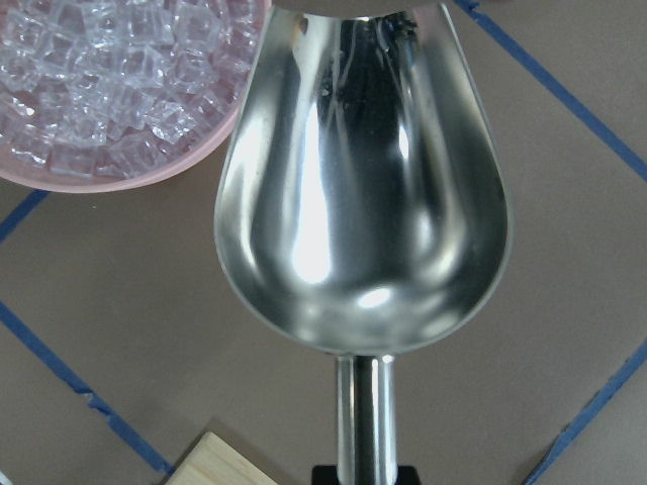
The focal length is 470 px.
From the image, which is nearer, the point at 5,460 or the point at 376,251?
the point at 376,251

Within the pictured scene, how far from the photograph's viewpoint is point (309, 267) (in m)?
0.13

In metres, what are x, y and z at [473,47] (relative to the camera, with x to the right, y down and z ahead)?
(0.114, -0.148, 0.359)

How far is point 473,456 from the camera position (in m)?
0.37

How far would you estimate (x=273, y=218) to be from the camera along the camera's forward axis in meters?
0.13

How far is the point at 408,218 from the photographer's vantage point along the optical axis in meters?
0.13

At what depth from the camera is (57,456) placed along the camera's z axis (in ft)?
1.14

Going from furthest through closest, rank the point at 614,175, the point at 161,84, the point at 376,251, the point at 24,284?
the point at 614,175 > the point at 24,284 > the point at 161,84 > the point at 376,251

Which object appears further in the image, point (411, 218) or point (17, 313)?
point (17, 313)

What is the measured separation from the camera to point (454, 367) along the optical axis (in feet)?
1.20

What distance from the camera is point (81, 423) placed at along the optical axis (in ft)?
1.14

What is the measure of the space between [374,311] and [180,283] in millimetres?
254

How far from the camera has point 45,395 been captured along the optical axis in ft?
1.14

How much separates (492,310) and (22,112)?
347 mm

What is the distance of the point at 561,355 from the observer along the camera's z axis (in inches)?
14.55

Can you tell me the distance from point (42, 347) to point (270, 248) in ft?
0.97

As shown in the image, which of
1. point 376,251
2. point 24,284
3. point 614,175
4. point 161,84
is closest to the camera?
point 376,251

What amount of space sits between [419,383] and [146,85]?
0.29 m

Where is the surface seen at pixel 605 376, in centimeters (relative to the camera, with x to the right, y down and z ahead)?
(22.4, 10.8, 37.2)

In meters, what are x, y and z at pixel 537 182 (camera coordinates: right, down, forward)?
(0.166, -0.046, 0.364)

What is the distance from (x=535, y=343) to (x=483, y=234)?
273mm

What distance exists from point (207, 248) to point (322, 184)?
23.8 cm

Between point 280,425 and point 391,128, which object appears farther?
point 280,425
